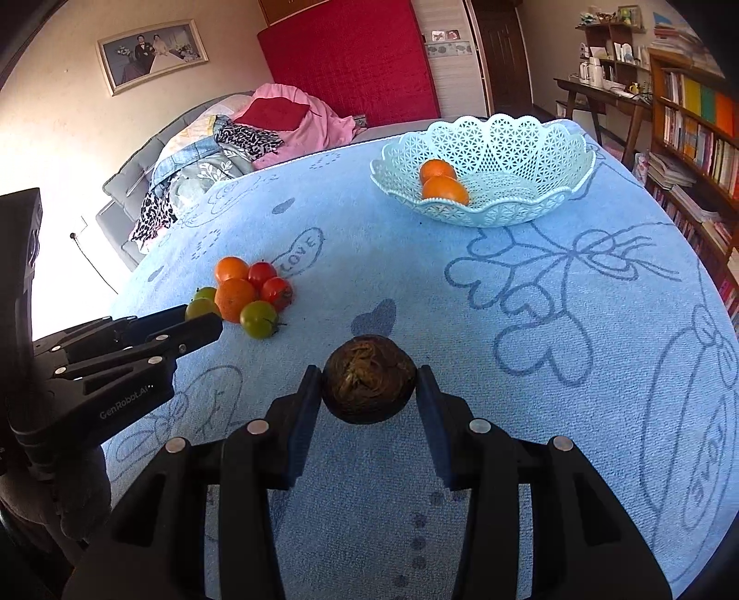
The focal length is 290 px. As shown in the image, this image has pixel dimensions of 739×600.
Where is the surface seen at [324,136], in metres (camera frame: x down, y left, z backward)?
(-1.074, 0.267, -1.600)

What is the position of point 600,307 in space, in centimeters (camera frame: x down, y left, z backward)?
(0.3, -15.3, -13.9)

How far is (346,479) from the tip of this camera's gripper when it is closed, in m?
0.060

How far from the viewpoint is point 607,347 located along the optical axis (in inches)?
4.74

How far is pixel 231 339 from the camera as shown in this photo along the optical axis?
0.741 ft

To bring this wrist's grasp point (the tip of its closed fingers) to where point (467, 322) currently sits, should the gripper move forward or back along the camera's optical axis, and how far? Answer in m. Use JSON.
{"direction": "forward", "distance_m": 0.044}

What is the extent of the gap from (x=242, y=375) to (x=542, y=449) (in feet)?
0.651

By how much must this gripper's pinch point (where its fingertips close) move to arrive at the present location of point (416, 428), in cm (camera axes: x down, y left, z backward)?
(3.1, -2.6, -1.2)

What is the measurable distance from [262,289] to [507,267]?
0.196 meters

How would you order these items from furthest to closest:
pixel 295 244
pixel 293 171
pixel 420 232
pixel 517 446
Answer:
pixel 293 171 → pixel 295 244 → pixel 420 232 → pixel 517 446

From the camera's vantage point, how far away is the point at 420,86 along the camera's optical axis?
225.8 centimetres

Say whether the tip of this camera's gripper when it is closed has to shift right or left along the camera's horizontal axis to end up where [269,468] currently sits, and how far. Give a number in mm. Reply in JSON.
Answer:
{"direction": "left", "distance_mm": 27}

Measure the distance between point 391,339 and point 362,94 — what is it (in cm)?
317.9

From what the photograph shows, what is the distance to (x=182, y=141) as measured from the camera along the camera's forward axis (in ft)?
3.435

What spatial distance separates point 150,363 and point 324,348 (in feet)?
0.391

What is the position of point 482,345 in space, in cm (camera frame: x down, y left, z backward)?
(2.5, -7.0, -15.9)

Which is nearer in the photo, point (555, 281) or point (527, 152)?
point (555, 281)

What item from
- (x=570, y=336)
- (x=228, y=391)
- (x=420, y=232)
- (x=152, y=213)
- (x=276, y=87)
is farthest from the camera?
(x=276, y=87)

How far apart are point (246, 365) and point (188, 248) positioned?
0.964 feet

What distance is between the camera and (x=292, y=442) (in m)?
0.073

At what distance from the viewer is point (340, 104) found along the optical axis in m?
2.566

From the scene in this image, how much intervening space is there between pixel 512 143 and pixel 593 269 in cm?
19.6

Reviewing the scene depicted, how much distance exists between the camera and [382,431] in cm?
14.6

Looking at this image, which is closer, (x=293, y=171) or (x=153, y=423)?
(x=153, y=423)

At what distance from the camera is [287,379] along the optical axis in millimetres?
186

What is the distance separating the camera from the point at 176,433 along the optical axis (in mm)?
175

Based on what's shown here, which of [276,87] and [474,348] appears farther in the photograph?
[276,87]
